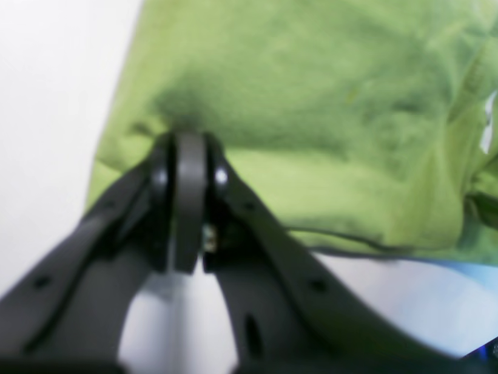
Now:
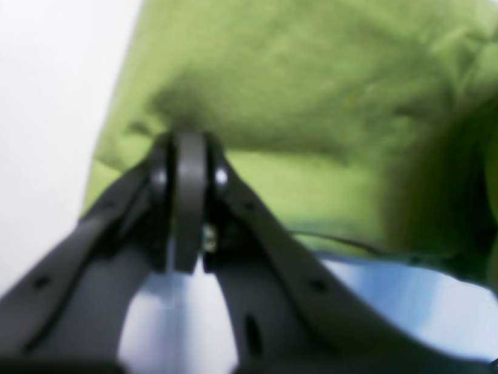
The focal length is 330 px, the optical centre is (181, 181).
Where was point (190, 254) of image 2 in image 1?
on the gripper
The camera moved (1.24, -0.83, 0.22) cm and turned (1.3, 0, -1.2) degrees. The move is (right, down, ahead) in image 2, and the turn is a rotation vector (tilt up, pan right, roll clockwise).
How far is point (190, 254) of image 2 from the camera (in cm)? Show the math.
Same point in image 1: it moves with the camera, so can't triangulate
Estimated depth ≈ 9.9 cm
